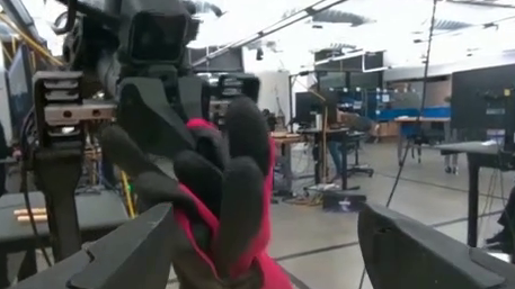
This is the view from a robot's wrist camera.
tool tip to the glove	10.2 cm.
